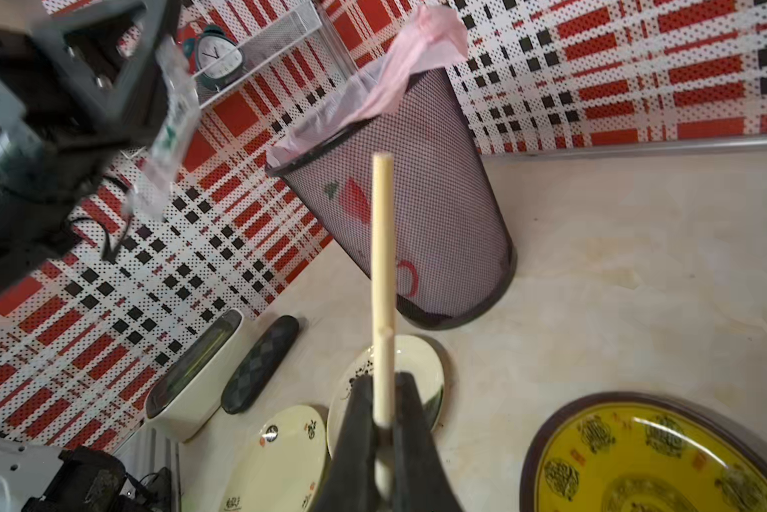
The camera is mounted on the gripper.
how far do my fingers have to go to hit the chopsticks, each way
In m, please. Tell me briefly.
Answer: Estimate: 0.000 m to the left, 0.043 m up and 0.006 m forward.
